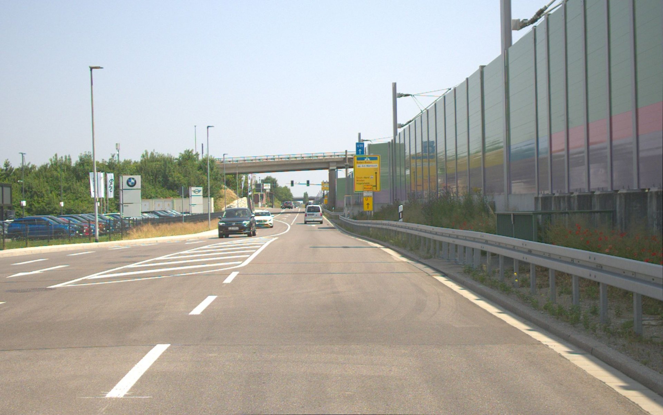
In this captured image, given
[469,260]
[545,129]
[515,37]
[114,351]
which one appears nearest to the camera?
[114,351]

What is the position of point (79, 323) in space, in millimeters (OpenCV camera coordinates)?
(-2978, 1423, 14107)

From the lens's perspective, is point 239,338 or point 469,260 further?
point 469,260

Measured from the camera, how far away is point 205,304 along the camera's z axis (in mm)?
16446

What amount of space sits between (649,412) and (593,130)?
1930 cm

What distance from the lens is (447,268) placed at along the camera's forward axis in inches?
960

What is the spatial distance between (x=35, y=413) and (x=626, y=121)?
59.6 feet

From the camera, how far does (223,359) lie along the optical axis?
10683mm

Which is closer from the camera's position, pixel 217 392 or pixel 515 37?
pixel 217 392

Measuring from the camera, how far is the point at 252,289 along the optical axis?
1948cm

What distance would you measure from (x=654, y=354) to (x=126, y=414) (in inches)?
191

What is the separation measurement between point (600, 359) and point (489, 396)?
236 centimetres

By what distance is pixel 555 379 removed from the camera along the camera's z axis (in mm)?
9637

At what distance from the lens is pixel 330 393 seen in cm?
890

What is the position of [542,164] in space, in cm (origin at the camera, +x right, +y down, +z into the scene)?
(603, -108, 3339)

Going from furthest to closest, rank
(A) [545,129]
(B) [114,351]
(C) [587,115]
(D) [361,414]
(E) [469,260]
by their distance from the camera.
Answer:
(A) [545,129] > (C) [587,115] > (E) [469,260] > (B) [114,351] > (D) [361,414]

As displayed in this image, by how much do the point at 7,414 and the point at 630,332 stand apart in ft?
22.6

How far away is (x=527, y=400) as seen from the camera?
28.2 feet

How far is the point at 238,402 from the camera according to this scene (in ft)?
28.1

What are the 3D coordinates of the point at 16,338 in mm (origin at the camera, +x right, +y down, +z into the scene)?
(-3388, 1457, 12823)

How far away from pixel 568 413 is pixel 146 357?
14.0 ft

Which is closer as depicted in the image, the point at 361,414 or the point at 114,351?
the point at 361,414

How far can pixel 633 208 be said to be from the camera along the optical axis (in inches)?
881
